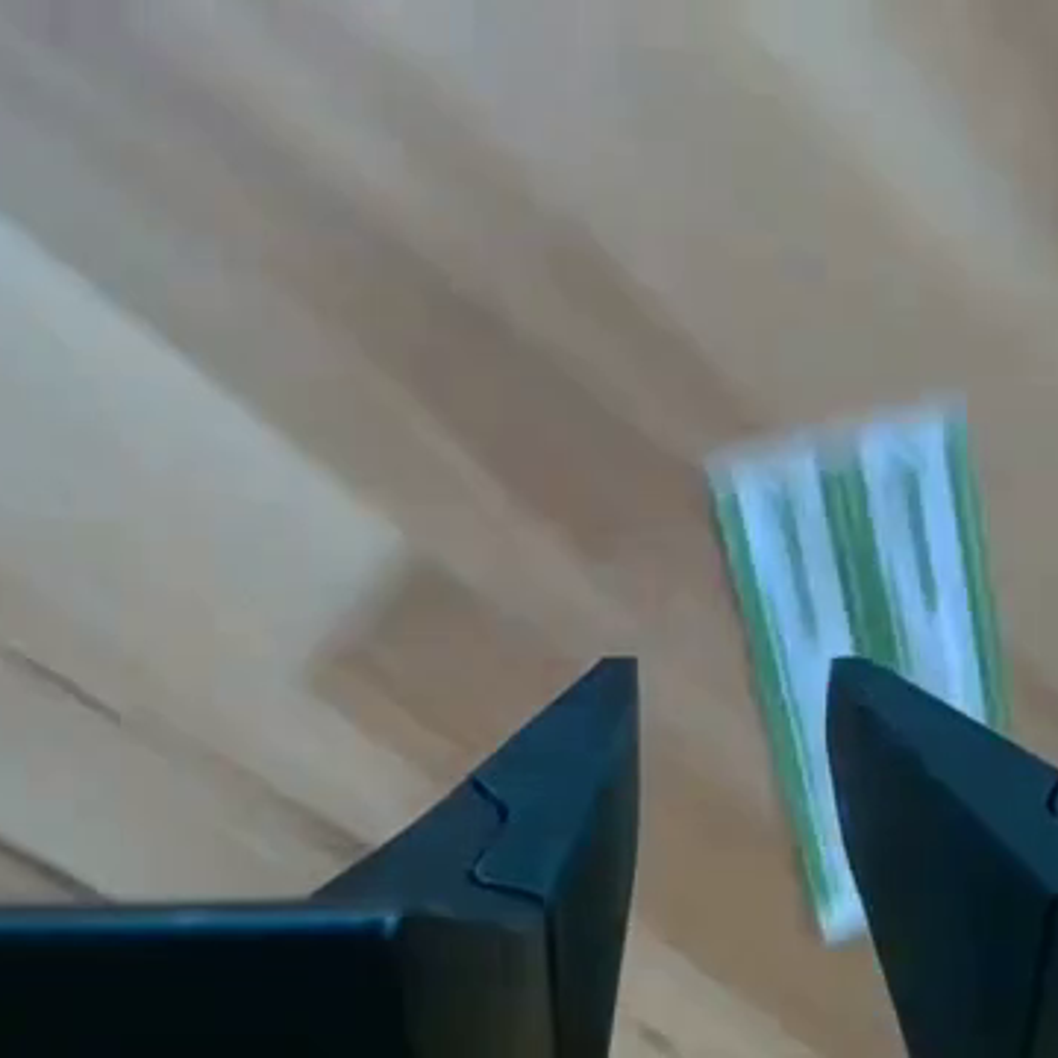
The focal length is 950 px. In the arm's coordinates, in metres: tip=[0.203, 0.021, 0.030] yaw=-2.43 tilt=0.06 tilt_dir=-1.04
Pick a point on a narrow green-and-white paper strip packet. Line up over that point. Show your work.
Narrow green-and-white paper strip packet: pixel (850, 518)
Going straight down, the gripper lands at: (720, 562)
Gap right in the picture ≈ 0.021 m
Gap up in the picture ≈ 0.007 m
Picture right, in the arm's axes = (cos(yaw), sin(yaw)) = (cos(-2.43), sin(-2.43)) = (-0.757, -0.653)
Picture up, in the arm's axes = (-sin(yaw), cos(yaw)) = (0.653, -0.757)
Move = gap right * picture right + gap up * picture up = 0.021 * (-0.757, -0.653) + 0.007 * (0.653, -0.757) = (-0.011, -0.019) m
Target = tip + move = (0.203, 0.021) + (-0.011, -0.019) = (0.192, 0.002) m
Distance to move = sqrt((-0.011)^2 + (-0.019)^2) = 0.022 m
Lined up to begin with (within 0.02 m)? 0.022 >= 0.02, so no
